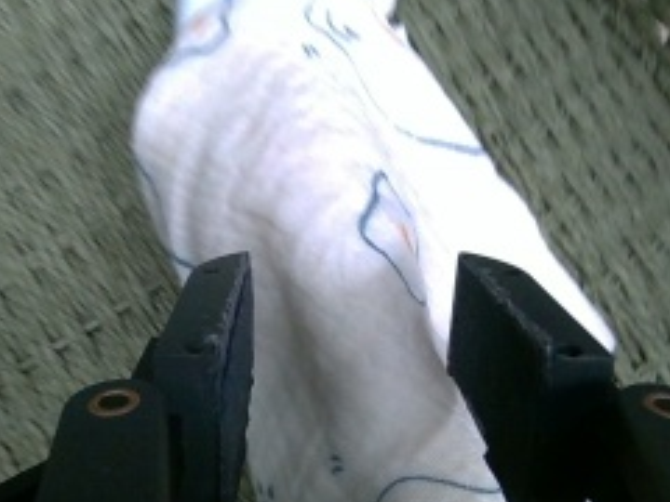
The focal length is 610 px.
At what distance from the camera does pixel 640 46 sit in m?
0.200

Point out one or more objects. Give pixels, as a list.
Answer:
- cloth (339, 235)

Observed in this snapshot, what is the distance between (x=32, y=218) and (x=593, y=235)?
0.176 meters

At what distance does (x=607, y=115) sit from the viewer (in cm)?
20.0

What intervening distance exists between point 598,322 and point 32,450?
6.98 inches

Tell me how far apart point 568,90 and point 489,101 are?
1.02 inches

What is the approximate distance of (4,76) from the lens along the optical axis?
0.617ft

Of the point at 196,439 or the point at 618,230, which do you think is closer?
the point at 196,439

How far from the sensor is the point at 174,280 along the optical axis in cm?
18.5

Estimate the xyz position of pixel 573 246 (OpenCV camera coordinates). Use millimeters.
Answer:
(75, -1, 195)

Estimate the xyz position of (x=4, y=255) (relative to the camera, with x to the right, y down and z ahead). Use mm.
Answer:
(-103, 1, 182)

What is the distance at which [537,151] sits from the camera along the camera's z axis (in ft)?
0.648

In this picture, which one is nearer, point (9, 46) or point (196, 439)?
point (196, 439)

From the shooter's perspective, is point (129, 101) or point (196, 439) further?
point (129, 101)

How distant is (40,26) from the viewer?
191mm

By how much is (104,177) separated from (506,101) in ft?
0.427

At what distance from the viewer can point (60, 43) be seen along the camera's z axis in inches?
7.51

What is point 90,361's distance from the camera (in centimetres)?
18.0
